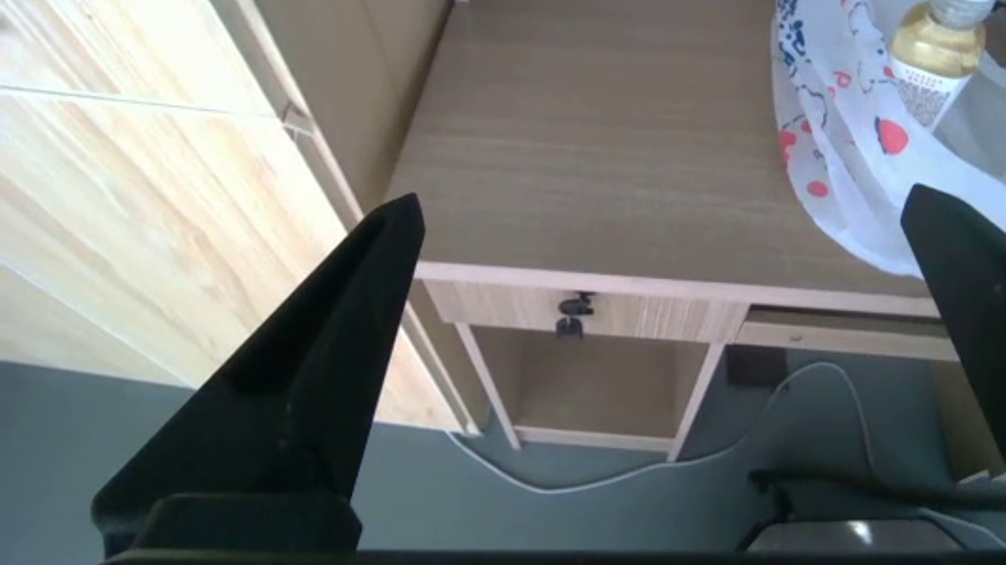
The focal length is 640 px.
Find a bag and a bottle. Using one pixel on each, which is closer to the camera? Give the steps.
Bag: at (999, 157), depth ≈ 52.0 cm
Bottle: at (939, 34), depth ≈ 42.5 cm
Compare the depths: 42.5 < 52.0
Answer: bottle
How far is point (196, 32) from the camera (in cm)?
36.5
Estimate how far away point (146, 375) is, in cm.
101.1
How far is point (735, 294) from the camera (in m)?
0.48
